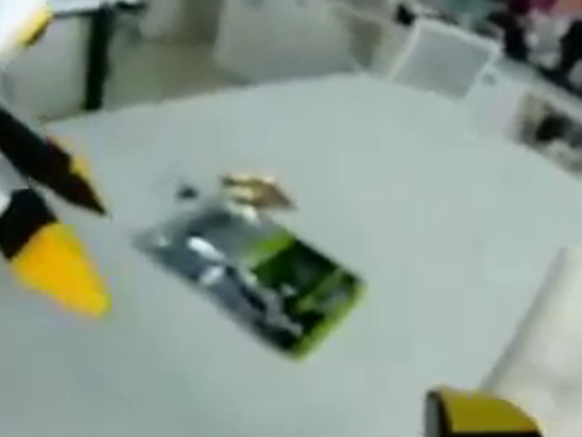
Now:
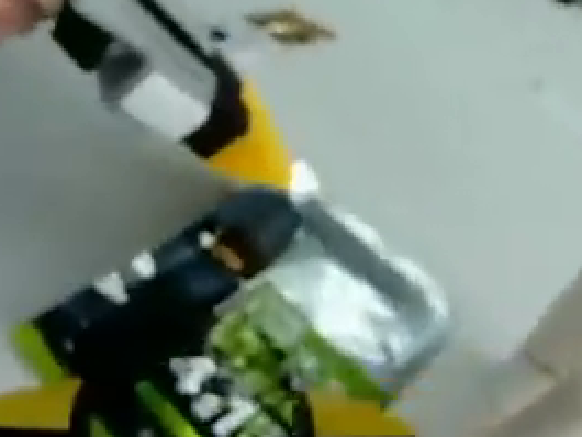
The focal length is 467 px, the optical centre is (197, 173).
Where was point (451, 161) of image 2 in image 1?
[370, 332]
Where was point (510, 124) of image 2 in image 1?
[440, 294]
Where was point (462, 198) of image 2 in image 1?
[371, 367]
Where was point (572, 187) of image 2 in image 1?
[485, 354]
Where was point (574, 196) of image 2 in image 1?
[485, 363]
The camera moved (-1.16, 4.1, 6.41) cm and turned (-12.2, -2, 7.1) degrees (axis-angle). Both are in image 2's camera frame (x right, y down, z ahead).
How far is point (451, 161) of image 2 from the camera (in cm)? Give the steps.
Same point in image 1: (370, 332)
Lens distortion: too large to triangulate
Depth by eye ~ 27.1 cm
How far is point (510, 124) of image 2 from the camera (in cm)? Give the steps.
Same point in image 1: (440, 294)
Lens distortion: too large to triangulate
Depth by eye ~ 31.5 cm
